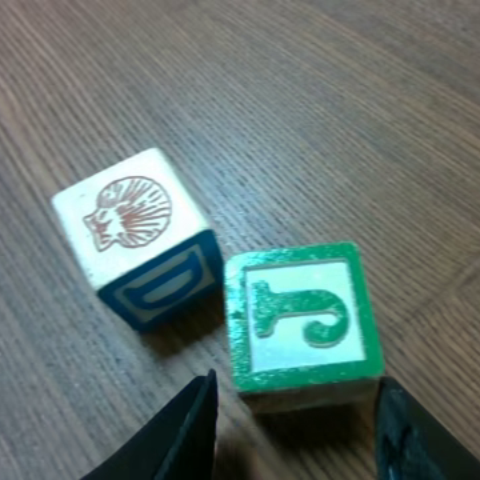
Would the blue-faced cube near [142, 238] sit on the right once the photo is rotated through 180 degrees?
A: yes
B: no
A
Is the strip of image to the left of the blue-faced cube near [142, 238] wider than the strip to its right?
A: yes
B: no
B
